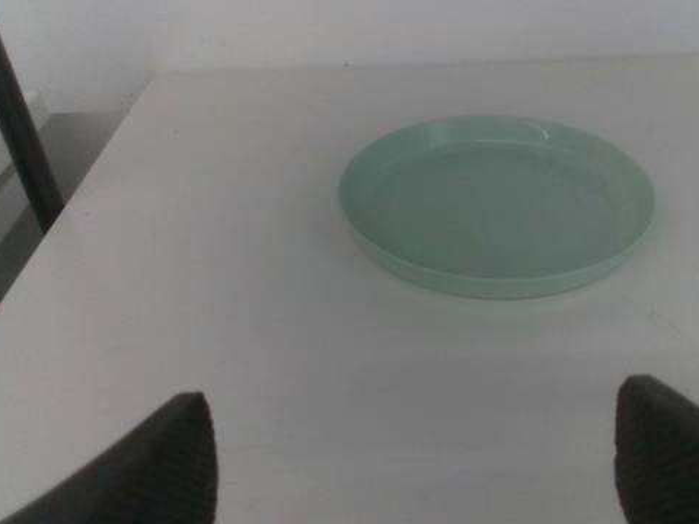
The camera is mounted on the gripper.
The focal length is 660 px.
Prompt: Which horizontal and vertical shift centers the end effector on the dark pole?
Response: Left by 230 mm and up by 13 mm.

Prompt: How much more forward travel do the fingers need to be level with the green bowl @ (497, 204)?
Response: ~299 mm.

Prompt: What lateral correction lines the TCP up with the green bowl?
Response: Right by 57 mm.

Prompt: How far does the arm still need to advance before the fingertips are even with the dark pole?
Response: ~286 mm.

